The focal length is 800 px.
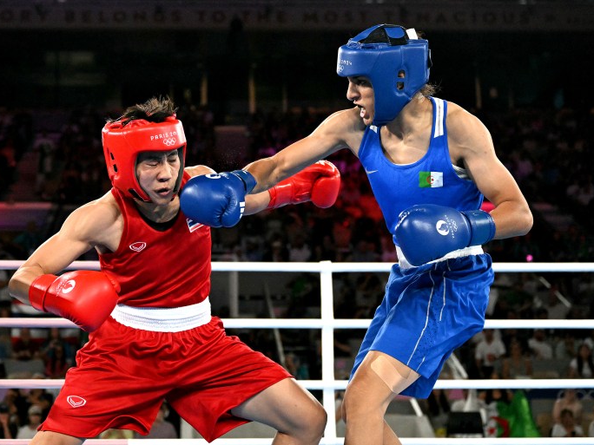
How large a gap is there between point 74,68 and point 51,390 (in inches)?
460

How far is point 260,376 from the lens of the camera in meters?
2.62

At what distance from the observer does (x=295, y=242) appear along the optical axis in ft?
32.0

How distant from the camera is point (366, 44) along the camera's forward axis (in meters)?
2.64

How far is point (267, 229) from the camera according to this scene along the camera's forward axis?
1065 centimetres

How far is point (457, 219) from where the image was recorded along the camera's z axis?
7.50 feet

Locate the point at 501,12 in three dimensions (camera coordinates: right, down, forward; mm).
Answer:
(3832, -3937, 15039)

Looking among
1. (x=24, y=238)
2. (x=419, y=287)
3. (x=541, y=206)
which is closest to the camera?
(x=419, y=287)

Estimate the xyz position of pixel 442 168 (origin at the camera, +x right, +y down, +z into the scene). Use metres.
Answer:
(0.47, -0.18, 2.61)

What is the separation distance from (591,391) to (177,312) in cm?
557

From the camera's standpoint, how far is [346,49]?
104 inches

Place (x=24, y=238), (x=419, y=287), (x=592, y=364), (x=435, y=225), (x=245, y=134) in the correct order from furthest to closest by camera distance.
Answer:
(x=245, y=134), (x=24, y=238), (x=592, y=364), (x=419, y=287), (x=435, y=225)

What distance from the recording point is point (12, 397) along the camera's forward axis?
602cm

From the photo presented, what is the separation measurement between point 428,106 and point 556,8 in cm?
1367

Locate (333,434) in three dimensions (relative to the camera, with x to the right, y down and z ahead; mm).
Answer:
(142, 833, 3156)

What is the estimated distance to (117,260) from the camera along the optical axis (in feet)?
8.54

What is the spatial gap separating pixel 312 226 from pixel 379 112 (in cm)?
770

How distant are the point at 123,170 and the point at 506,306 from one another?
635 centimetres

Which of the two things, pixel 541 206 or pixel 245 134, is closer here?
pixel 541 206

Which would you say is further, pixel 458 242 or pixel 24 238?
pixel 24 238

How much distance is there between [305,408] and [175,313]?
1.72ft

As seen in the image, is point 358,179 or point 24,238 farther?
point 358,179

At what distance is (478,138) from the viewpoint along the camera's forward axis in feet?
8.47
